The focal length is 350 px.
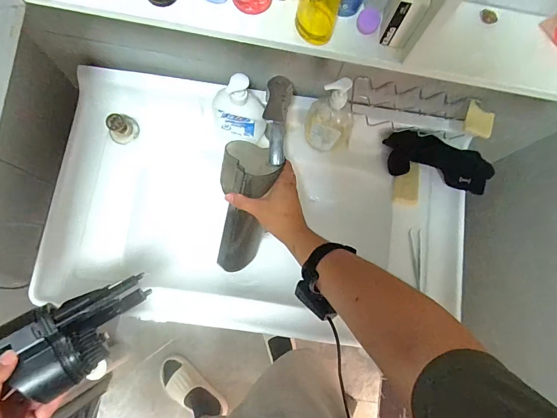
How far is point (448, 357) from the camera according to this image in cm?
29.6

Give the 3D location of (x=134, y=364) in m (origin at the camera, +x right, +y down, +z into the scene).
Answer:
(-0.567, 0.613, 1.383)

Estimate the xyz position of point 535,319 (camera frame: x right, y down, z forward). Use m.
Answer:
(0.518, 0.222, 0.708)

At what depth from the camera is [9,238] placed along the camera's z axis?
0.712 meters

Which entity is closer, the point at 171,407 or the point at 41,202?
the point at 41,202

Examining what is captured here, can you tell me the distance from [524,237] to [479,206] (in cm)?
14.4

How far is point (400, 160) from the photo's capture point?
2.476 feet

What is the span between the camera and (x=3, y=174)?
68.8 centimetres

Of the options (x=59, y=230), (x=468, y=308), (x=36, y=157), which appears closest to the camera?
(x=59, y=230)

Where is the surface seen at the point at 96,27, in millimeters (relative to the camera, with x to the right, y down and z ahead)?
(-331, -331, 640)

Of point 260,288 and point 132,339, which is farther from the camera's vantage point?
point 132,339

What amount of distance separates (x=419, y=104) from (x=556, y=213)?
34.6 cm

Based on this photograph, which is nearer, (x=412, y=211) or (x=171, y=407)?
(x=412, y=211)

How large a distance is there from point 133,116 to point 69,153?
147mm

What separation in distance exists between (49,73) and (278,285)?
0.669 metres

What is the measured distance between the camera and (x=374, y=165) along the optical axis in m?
0.758

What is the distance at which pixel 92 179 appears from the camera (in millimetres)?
722

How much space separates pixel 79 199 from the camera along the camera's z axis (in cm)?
70.6

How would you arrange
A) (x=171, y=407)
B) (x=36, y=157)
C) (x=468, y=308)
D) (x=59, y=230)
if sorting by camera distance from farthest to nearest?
(x=171, y=407) → (x=468, y=308) → (x=36, y=157) → (x=59, y=230)

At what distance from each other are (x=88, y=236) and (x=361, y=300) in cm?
57.0

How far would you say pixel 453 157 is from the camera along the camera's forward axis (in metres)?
0.744

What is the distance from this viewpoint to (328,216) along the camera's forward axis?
824 mm

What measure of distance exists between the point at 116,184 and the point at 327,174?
1.511ft
